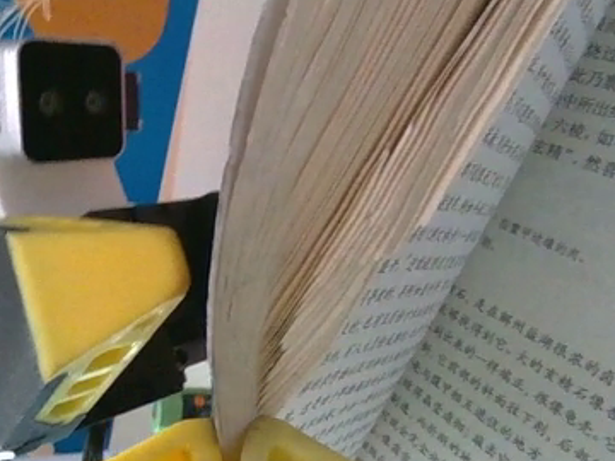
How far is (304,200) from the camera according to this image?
0.301ft

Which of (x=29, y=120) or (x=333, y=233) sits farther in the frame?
(x=29, y=120)

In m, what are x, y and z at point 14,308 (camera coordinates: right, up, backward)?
(-0.066, -0.018, -0.145)

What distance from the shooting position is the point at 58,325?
0.14m

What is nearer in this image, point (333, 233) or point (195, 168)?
point (333, 233)

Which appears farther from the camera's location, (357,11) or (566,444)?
(566,444)

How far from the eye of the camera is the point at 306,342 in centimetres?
10.2

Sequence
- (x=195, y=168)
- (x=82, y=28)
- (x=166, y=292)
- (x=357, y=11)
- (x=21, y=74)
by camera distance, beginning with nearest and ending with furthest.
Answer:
(x=357, y=11) < (x=166, y=292) < (x=21, y=74) < (x=82, y=28) < (x=195, y=168)

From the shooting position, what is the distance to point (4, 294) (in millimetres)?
148

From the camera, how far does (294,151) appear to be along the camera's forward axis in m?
0.09

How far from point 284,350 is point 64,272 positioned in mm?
67

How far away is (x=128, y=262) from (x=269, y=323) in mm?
61

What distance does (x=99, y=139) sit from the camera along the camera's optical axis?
232mm

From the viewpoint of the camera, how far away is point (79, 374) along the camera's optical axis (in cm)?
14.8

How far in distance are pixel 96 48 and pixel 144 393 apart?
0.392ft

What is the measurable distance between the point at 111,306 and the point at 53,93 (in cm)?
10.6

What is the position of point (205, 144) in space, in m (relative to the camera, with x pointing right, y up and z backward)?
(-0.117, 0.099, -0.761)

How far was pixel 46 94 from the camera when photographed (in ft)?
0.70

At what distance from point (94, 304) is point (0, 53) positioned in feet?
0.38

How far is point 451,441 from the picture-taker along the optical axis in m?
0.17

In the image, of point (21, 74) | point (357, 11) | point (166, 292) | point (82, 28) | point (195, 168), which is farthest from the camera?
point (195, 168)

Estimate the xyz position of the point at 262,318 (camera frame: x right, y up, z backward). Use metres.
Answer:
(-0.006, -0.012, -0.094)

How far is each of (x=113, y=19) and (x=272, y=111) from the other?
0.66m
